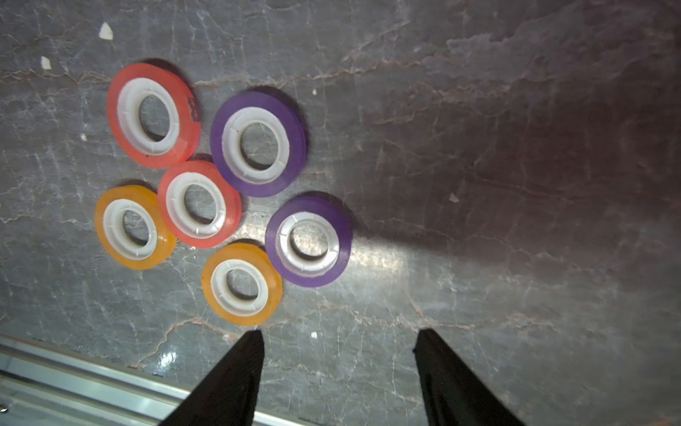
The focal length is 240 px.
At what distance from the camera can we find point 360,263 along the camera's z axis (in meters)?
0.152

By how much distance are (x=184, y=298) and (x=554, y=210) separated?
0.799 ft

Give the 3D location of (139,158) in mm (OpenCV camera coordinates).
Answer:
(-119, -28, 145)

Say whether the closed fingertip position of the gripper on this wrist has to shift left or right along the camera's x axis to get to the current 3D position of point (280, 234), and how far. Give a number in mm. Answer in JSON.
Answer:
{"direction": "left", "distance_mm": 37}

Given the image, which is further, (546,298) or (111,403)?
(111,403)

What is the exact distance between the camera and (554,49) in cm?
11.3

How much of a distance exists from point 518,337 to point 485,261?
0.054 meters

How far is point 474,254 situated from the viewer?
14.2 cm

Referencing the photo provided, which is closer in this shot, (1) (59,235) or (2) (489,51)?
(2) (489,51)

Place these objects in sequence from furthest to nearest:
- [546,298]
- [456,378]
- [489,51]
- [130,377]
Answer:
[130,377], [546,298], [489,51], [456,378]

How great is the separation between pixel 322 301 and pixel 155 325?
13.7 cm

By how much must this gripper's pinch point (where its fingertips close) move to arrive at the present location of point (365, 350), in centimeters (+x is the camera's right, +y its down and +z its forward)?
(2.0, 4.3, 7.2)

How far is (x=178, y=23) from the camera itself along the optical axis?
13.2cm

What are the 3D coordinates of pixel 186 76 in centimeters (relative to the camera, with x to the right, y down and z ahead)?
(-8.7, -7.1, 13.8)

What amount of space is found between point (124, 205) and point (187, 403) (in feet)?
0.484

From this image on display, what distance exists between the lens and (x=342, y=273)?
0.510 feet

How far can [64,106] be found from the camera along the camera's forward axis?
0.501ft

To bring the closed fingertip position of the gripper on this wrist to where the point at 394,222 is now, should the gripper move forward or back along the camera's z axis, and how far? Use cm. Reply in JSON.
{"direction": "forward", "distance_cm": 4.8}

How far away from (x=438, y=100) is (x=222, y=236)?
0.146m

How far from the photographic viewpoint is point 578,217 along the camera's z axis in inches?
5.09

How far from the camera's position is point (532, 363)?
15.3 cm

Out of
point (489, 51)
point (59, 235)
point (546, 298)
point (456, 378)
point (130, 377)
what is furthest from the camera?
point (130, 377)

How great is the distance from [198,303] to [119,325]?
3.02 inches

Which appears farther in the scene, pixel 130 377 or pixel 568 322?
pixel 130 377

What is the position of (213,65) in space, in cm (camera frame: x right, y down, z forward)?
(-6.9, -7.5, 13.5)

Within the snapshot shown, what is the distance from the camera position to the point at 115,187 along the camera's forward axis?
153mm

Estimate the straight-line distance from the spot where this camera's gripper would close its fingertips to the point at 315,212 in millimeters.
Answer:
71
